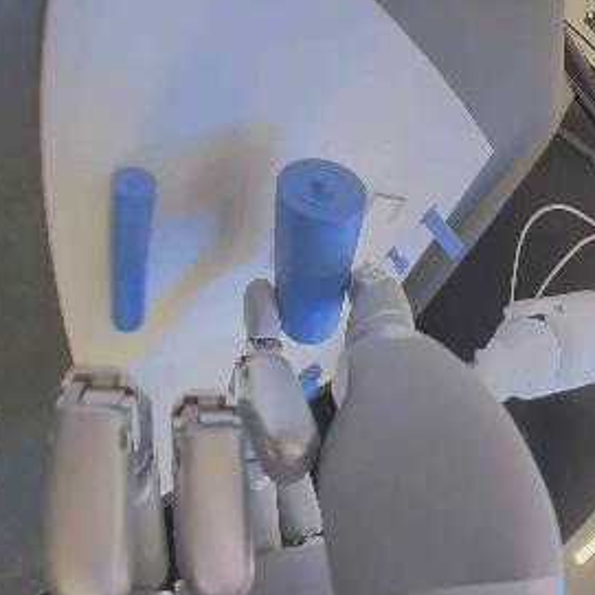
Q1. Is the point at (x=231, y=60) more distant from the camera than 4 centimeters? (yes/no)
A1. Yes

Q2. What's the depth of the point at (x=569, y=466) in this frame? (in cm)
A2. Estimated at 68.4 centimeters.

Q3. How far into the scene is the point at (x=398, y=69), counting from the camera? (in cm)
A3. Depth: 13.6 centimeters.

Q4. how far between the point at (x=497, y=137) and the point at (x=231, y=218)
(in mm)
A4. Looks like 320 millimeters.

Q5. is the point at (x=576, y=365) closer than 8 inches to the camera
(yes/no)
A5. No

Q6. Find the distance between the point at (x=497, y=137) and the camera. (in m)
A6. About 0.281 meters from the camera.

